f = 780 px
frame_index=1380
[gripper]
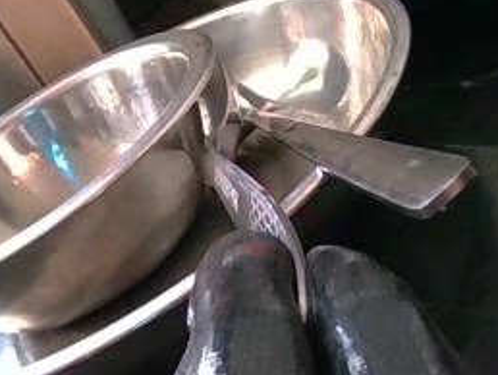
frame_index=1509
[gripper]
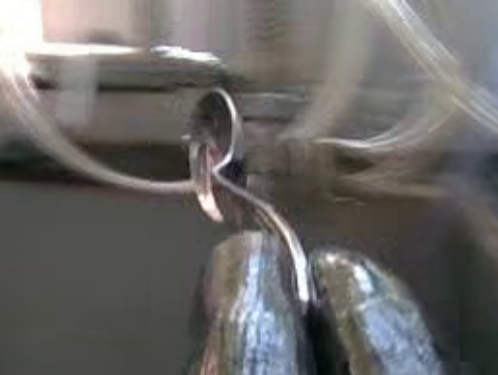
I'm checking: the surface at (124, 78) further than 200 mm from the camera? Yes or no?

yes

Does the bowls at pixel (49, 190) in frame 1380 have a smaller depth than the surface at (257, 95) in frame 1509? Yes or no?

yes

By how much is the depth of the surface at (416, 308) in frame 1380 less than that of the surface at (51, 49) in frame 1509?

419 mm

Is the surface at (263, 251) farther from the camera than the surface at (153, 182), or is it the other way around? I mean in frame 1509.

the surface at (153, 182)

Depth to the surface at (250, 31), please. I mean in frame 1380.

269 mm

